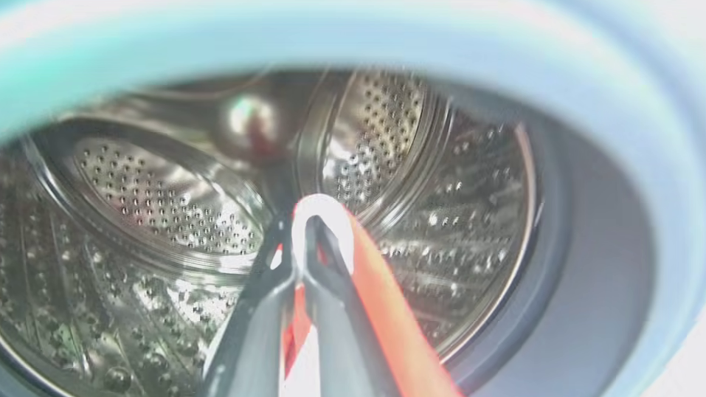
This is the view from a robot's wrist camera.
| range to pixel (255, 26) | 62mm |
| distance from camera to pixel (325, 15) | 64mm |
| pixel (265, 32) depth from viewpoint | 63mm |
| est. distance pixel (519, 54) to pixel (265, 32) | 49mm |
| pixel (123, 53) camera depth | 59mm |
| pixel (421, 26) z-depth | 69mm |
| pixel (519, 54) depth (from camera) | 74mm |
